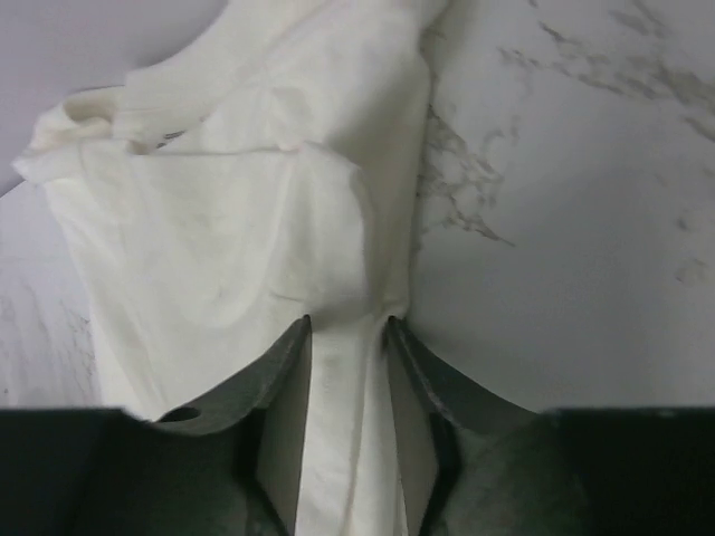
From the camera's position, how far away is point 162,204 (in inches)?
7.78

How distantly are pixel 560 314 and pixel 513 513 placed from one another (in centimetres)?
9.4

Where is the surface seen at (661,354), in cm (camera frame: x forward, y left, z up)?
(10.9, -7.7, -2.2)

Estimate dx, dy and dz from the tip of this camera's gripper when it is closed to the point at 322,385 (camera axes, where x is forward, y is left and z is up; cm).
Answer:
(0.5, 1.0, -2.0)

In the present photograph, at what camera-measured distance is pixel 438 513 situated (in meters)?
0.065

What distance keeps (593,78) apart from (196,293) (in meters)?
0.172

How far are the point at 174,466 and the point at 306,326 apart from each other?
9.7cm

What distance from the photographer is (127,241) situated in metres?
0.226

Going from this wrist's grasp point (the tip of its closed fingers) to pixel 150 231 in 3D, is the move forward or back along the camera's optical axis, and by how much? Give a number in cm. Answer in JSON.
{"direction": "forward", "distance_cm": 6.2}

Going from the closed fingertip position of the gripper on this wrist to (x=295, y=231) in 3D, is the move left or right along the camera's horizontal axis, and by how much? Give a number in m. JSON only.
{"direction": "left", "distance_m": 0.018}

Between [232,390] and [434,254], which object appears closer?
[232,390]

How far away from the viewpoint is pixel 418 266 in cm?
14.6

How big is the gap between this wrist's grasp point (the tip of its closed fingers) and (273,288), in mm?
32

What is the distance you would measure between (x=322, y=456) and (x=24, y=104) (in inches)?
9.27

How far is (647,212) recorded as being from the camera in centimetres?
10.8

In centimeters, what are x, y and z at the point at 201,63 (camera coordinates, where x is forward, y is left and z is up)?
(18.5, 6.6, 8.8)

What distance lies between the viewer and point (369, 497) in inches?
5.90

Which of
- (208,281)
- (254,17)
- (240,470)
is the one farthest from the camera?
(208,281)

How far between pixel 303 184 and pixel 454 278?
57 mm

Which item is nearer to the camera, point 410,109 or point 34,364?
point 410,109

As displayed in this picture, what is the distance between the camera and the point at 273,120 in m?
0.160

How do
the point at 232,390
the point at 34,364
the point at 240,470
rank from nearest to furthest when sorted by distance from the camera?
the point at 240,470, the point at 232,390, the point at 34,364

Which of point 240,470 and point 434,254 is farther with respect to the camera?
point 434,254

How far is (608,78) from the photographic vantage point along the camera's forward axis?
0.110 meters

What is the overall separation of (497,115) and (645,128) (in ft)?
0.123

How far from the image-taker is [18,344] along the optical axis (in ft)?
1.252

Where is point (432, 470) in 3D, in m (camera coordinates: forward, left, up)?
(0.059, -0.011, -0.027)
